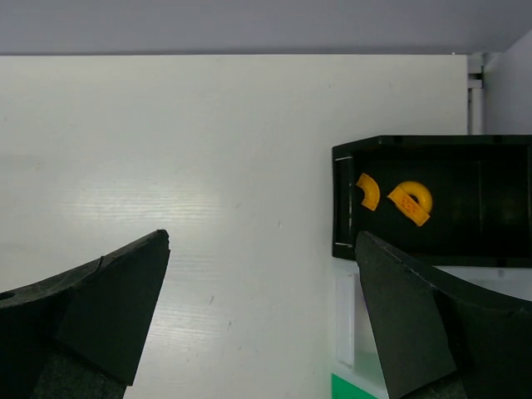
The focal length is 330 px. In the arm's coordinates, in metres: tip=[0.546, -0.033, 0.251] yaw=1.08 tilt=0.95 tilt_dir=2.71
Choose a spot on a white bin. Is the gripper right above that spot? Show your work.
White bin: at (344, 320)
Where the gripper would land: (286, 228)
Offset right in the picture: about 0.061 m
Offset up in the picture: about -0.093 m
Picture right, in the arm's axes = (cos(yaw), sin(yaw)) = (cos(1.08), sin(1.08)) = (0.471, 0.882)
Picture up, in the arm's axes = (-sin(yaw), cos(yaw)) = (-0.882, 0.471)
Move = offset right * picture right + offset up * picture up = 0.061 * (0.471, 0.882) + (-0.093) * (-0.882, 0.471) = (0.111, 0.010) m
Target = tip + move = (0.546, -0.033) + (0.111, 0.010) = (0.657, -0.023) m
Length of the move = sqrt(0.111^2 + 0.010^2) = 0.111 m
Lined up (within 0.02 m)? 0.111 >= 0.02, so no
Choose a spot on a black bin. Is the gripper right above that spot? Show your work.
Black bin: at (341, 199)
Where the gripper would land: (286, 228)
Offset right in the picture: about 0.059 m
Offset up in the picture: about 0.032 m
Picture right, in the arm's axes = (cos(yaw), sin(yaw)) = (cos(1.08), sin(1.08)) = (0.471, 0.882)
Picture up, in the arm's axes = (-sin(yaw), cos(yaw)) = (-0.882, 0.471)
Move = offset right * picture right + offset up * picture up = 0.059 * (0.471, 0.882) + 0.032 * (-0.882, 0.471) = (0.000, 0.067) m
Target = tip + move = (0.546, -0.033) + (0.000, 0.067) = (0.546, 0.034) m
Length of the move = sqrt(0.000^2 + 0.067^2) = 0.067 m
Lined up (within 0.02 m)? 0.067 >= 0.02, so no
